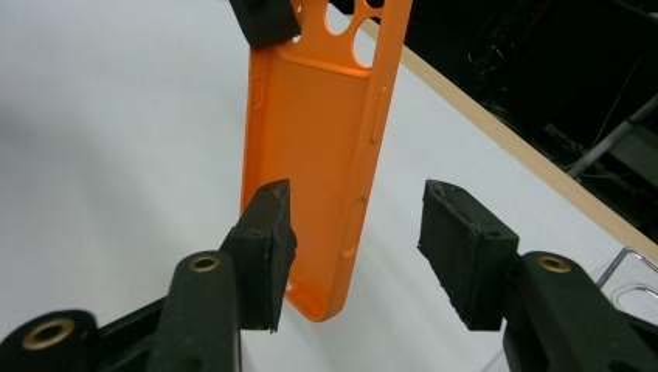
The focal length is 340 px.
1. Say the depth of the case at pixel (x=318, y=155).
14.5 cm.
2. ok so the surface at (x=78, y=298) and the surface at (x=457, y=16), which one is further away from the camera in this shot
The surface at (x=457, y=16).
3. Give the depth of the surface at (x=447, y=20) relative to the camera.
146.9 cm.
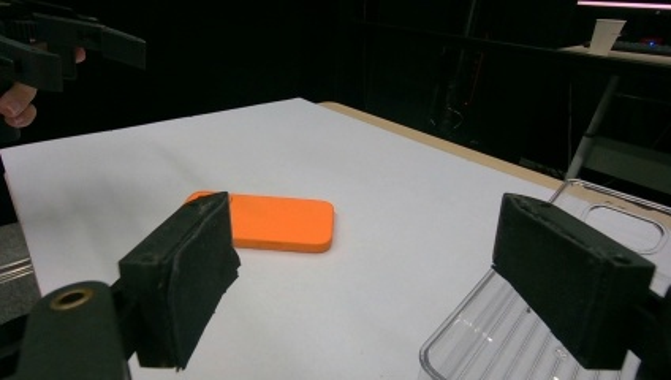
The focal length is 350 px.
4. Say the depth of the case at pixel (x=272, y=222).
32.5 cm.
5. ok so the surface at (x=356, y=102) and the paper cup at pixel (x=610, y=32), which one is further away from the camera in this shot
The surface at (x=356, y=102).
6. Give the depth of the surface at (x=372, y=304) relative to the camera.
26.1 cm.
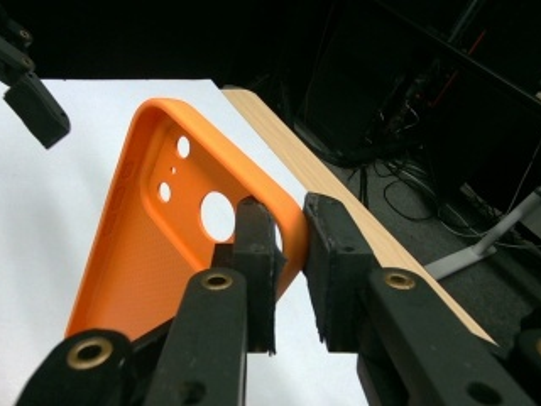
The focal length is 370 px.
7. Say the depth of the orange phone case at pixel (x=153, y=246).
12.7 cm.
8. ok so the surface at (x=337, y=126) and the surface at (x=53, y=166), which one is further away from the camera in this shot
The surface at (x=337, y=126).
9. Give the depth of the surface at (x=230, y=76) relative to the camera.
171.5 cm.
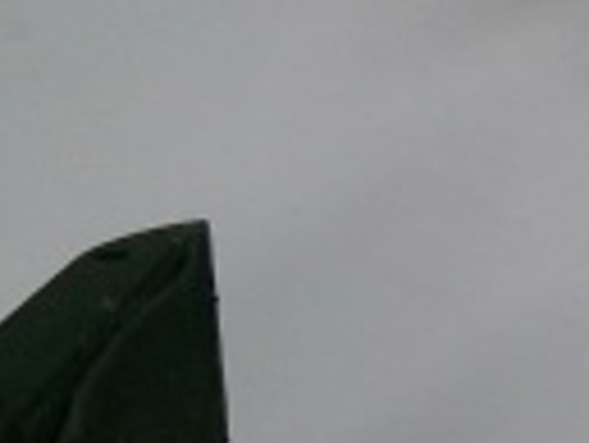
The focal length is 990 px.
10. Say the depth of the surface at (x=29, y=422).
7.4 cm.
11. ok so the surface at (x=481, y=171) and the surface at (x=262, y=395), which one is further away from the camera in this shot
The surface at (x=481, y=171).
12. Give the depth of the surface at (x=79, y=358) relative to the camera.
8.1 cm.
